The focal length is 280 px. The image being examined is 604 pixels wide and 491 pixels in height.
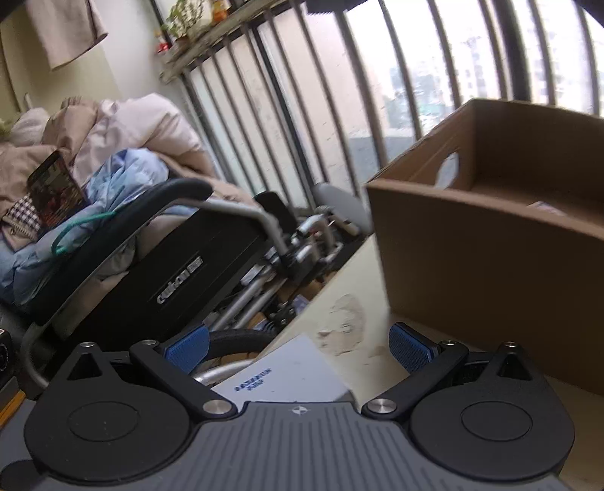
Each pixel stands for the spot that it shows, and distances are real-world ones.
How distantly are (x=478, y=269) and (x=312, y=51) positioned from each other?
77.6 centimetres

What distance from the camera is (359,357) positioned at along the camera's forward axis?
7.88 inches

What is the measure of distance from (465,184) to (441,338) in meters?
0.21

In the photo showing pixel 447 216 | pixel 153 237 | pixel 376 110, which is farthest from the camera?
pixel 376 110

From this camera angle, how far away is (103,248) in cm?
25.5

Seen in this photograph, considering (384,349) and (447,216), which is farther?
(384,349)

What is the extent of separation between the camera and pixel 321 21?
0.56 meters

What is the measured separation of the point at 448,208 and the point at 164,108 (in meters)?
0.48

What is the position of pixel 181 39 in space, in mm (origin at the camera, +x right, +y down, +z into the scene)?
(-497, -921, 836)

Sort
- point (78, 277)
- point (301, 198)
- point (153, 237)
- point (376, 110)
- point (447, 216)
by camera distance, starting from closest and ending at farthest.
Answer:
point (447, 216) < point (78, 277) < point (153, 237) < point (376, 110) < point (301, 198)

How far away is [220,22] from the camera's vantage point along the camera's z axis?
684 mm

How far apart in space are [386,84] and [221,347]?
69.9 centimetres

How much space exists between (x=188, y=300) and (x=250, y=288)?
14.1 cm

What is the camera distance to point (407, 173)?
18.8 centimetres

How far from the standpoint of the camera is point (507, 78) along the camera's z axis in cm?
40.4

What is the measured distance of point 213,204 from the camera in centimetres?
37.6

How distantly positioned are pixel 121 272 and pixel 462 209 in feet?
1.18

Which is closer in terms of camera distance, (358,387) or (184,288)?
(358,387)

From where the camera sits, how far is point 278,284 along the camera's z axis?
0.55m

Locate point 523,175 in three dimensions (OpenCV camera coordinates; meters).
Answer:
(0.301, -0.111, 0.276)

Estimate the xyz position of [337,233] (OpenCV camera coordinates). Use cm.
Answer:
(9.8, -6.5, 71.5)

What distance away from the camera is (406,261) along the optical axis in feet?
0.56

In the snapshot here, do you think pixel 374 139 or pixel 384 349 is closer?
pixel 384 349
